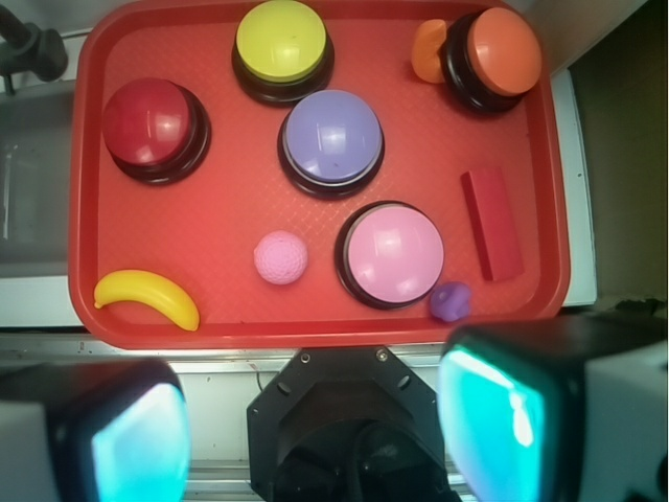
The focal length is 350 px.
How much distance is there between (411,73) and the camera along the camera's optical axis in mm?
295

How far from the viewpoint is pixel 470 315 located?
28.2cm

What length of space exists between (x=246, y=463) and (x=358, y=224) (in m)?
0.211

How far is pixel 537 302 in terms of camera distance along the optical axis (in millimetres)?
281

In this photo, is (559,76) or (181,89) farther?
(559,76)

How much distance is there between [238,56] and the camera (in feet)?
0.868

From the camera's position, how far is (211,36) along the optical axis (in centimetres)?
29.4

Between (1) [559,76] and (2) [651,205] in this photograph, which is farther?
(1) [559,76]

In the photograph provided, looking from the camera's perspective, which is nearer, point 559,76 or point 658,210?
point 658,210

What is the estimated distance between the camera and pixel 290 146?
25.6 centimetres

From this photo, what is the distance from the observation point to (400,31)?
0.298 m

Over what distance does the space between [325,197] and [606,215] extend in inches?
9.78

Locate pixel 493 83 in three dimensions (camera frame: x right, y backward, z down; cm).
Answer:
(13.5, -25.4, -13.2)

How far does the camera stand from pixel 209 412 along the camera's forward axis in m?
0.275

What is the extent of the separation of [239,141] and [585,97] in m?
0.317

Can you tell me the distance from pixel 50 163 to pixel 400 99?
0.311m

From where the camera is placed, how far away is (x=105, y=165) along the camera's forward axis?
0.932ft

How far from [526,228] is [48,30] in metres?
0.455

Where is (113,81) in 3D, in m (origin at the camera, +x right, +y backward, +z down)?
(-0.180, -0.289, -0.154)

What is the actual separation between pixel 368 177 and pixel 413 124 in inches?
2.81

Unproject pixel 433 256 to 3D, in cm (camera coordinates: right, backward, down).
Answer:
(8.4, -24.8, 0.1)
